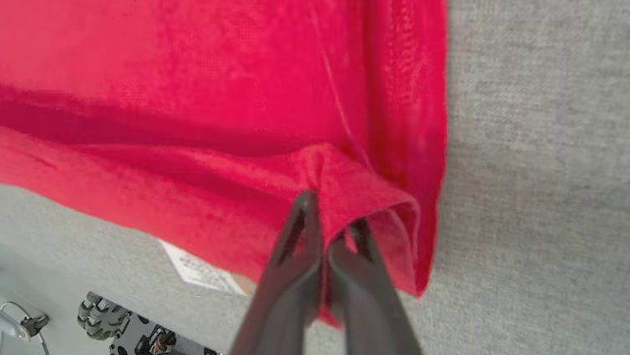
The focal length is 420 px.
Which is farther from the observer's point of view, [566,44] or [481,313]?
[481,313]

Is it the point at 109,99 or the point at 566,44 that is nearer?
the point at 566,44

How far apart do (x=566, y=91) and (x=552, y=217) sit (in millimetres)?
35

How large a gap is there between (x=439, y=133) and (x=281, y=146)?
0.175ft

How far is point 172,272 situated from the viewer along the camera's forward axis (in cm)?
20.6

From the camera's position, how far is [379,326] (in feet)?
0.22

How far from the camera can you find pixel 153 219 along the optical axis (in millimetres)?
165

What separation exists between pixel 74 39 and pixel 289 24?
4.30 inches

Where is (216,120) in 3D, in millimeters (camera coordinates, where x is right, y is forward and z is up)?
(-37, 157, 22)

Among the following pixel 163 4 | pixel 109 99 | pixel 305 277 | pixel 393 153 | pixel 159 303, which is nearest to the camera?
pixel 305 277

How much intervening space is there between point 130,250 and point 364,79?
160 mm

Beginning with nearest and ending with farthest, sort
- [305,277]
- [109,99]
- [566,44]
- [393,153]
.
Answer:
[305,277] < [566,44] < [393,153] < [109,99]

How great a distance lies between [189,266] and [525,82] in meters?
0.16

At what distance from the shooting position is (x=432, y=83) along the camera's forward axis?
0.12 m

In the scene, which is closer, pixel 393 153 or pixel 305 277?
pixel 305 277

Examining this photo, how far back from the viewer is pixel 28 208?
256mm

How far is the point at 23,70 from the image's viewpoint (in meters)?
0.20

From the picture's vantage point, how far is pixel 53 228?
0.817ft

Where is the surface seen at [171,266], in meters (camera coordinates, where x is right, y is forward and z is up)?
(-0.071, 0.205, -0.044)

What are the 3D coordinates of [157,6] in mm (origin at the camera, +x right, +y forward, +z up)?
(-59, 153, 64)

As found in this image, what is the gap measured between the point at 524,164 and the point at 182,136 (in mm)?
122

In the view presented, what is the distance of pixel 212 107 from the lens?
15.6 cm

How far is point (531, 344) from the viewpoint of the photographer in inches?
5.23
